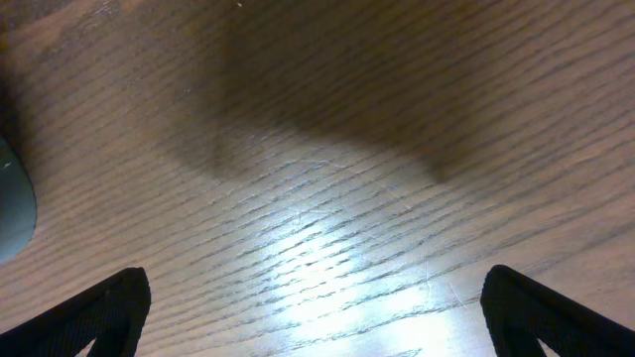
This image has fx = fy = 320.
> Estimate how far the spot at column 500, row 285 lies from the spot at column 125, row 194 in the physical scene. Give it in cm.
14.7 centimetres
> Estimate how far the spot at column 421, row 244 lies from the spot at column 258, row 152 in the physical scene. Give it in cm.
7.7 centimetres
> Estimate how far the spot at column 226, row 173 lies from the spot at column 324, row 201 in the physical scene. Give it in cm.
4.3 centimetres
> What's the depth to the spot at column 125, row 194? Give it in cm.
14.3 centimetres
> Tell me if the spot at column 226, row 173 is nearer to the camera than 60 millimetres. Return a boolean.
false
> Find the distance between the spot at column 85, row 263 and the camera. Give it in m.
0.155 metres
